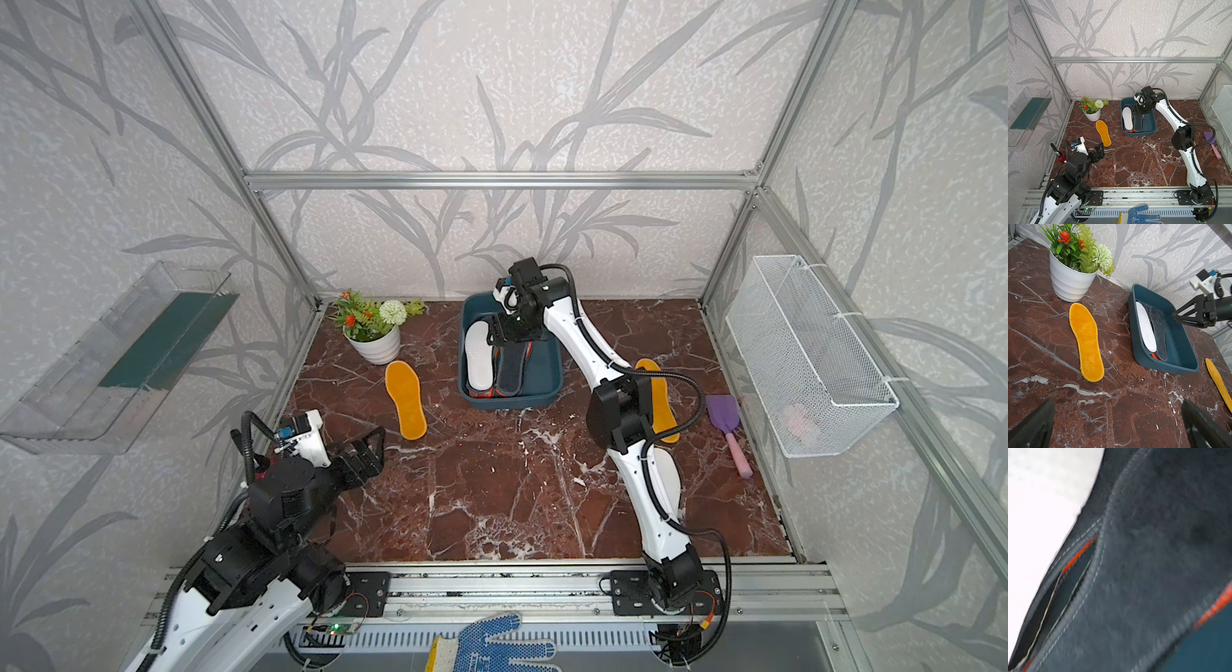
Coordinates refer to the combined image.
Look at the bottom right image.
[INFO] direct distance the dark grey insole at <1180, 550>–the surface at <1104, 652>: 7.4 centimetres
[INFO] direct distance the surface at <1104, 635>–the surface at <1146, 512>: 7.5 centimetres
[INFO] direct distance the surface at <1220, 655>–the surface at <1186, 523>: 9.0 centimetres
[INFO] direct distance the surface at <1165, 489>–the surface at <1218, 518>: 3.1 centimetres
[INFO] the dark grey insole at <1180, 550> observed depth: 17.7 centimetres
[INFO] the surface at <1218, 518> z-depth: 17.7 centimetres
